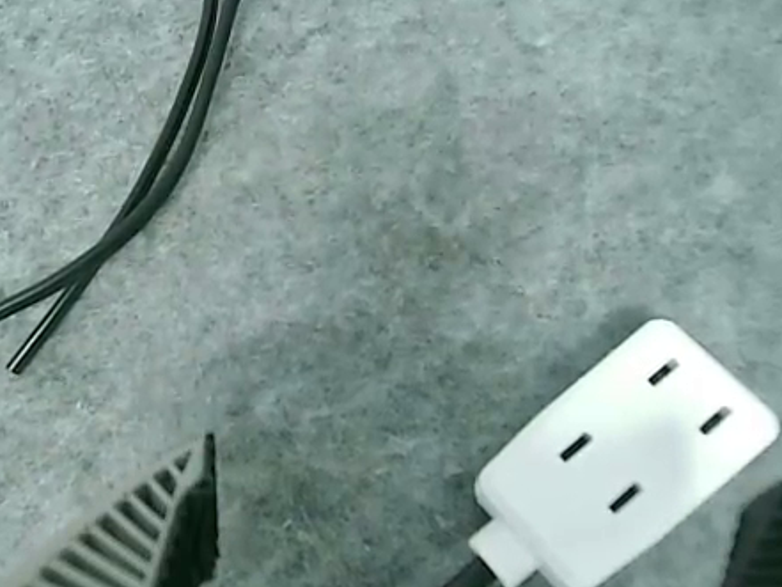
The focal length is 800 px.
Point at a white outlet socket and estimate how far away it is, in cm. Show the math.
Pixel: (626, 451)
Endpoints: (518, 545), (724, 369)
Size in the image = sqrt((724 - 518)^2 + (545 - 369)^2) = 271 px
True size: about 5.0 cm
Depth = focal length * true size / size in the image = 800 * 5.0 / 271 = 14.8 cm
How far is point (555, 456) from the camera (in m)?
0.149
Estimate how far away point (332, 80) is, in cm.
20.8
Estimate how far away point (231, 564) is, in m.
0.170
